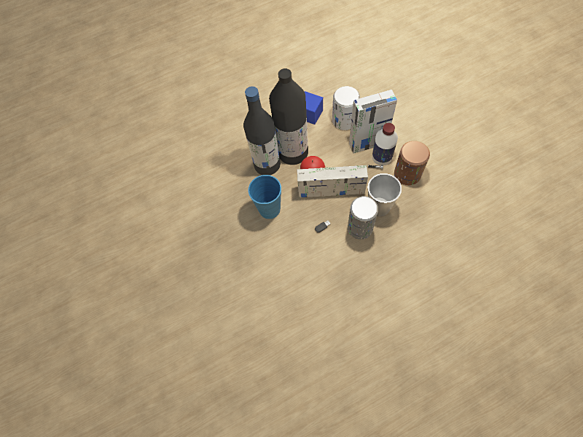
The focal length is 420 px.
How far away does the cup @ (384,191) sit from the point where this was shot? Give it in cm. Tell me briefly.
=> 111.1 centimetres.
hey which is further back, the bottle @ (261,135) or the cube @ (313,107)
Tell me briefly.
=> The cube, by depth.
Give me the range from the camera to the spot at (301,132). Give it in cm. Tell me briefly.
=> Around 108.4 centimetres.
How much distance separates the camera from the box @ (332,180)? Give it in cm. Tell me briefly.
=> It's 108.1 centimetres away.
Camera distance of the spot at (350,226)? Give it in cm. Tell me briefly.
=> Approximately 105.7 centimetres.
